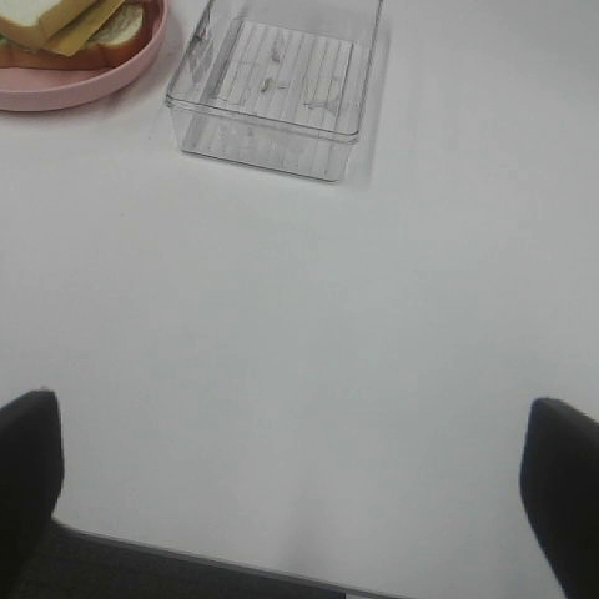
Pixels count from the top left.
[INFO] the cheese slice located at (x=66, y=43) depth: 0.460 m.
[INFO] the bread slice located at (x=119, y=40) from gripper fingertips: 0.433 m.
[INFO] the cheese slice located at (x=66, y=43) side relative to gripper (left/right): Left.
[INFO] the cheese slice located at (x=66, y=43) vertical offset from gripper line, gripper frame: Up 0.068 m.
